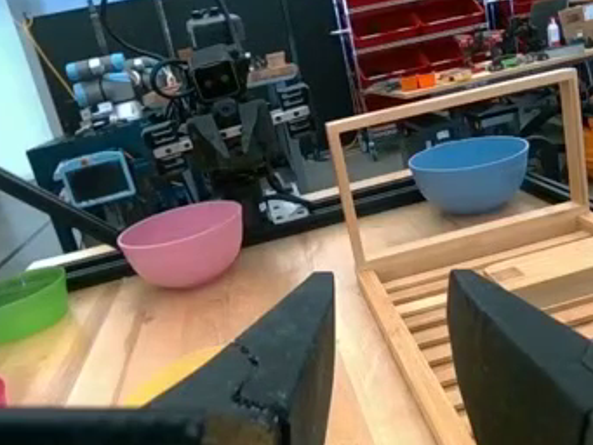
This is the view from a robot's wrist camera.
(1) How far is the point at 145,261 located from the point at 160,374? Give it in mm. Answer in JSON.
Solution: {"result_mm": 186}
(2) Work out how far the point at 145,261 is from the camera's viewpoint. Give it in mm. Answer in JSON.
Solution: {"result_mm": 644}
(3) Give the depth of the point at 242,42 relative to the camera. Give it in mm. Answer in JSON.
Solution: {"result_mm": 646}
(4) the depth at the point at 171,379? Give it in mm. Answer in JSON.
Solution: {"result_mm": 484}
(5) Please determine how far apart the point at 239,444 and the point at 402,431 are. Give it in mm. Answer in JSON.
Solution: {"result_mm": 347}
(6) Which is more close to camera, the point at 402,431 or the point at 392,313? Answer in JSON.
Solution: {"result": "point at 402,431"}
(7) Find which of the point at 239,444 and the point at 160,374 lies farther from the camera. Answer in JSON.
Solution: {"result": "point at 160,374"}
